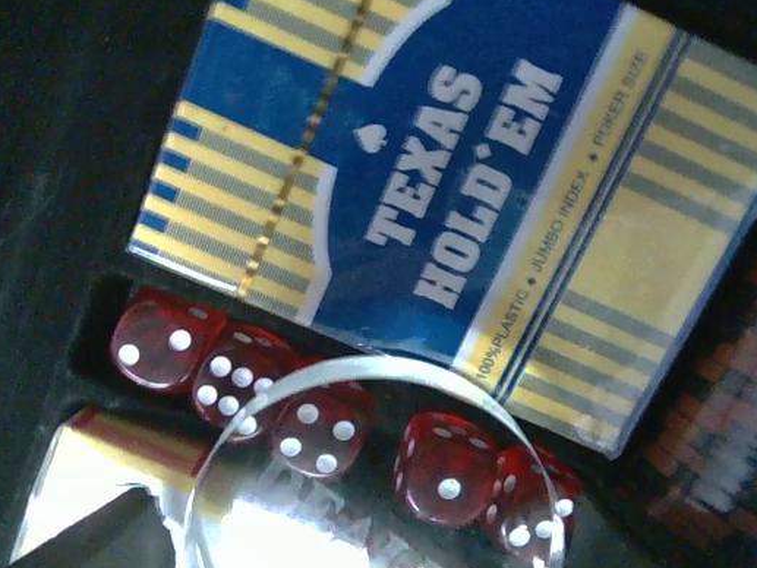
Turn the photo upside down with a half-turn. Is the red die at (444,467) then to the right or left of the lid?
left
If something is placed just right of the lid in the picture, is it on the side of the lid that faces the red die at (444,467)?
yes
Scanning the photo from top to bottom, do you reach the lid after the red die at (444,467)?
yes
